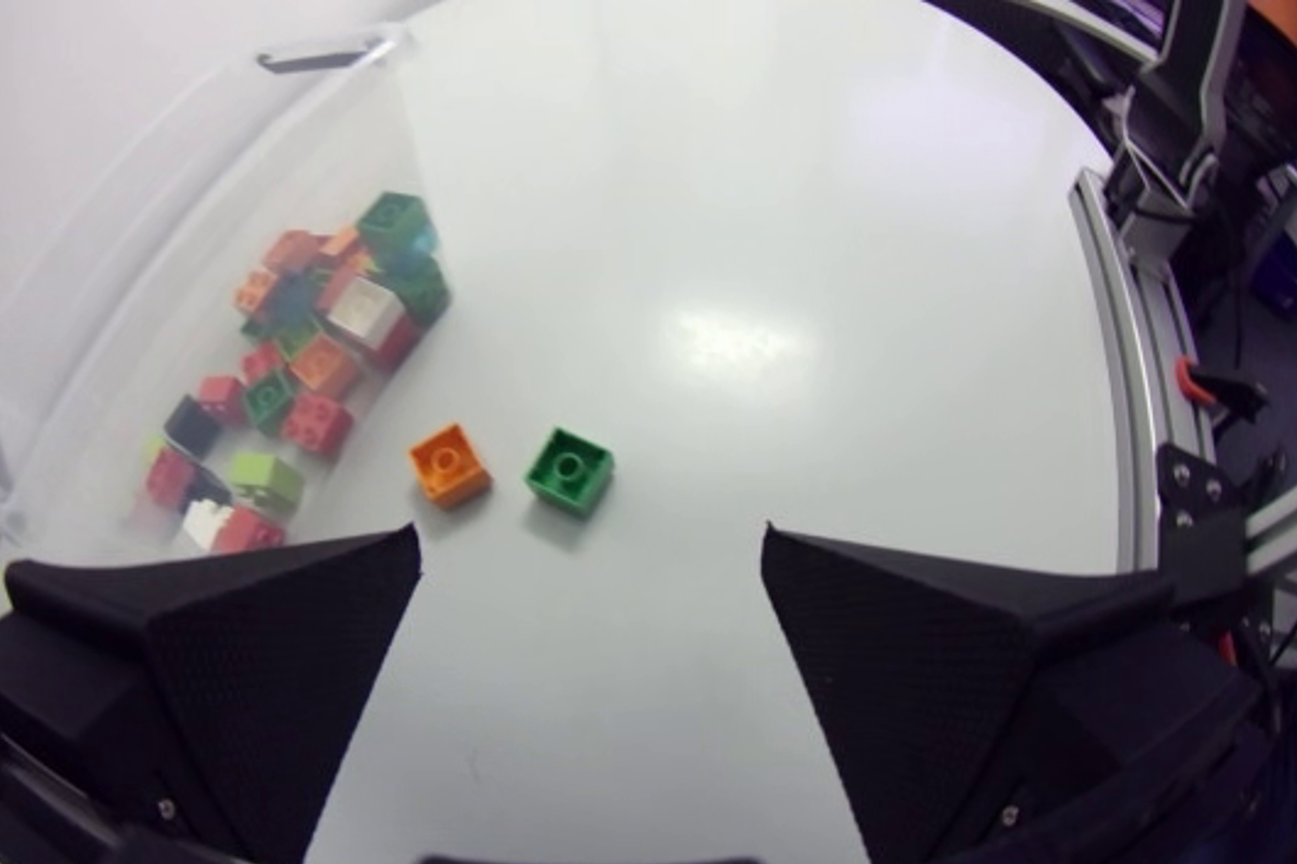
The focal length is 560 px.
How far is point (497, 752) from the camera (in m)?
0.22
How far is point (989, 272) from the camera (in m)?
0.31
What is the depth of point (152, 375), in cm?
16.1
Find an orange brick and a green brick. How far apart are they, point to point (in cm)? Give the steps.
Orange brick: pixel (451, 473), depth ~ 27.0 cm
Green brick: pixel (571, 473), depth ~ 27.3 cm
Difference across the image ~ 6.0 cm
Depth difference = 27.3 - 27.0 = 0.3 cm
Total distance = sqrt(difference across the image**2 + depth difference**2) = sqrt(6.0**2 + 0.3**2) = 6.0 cm
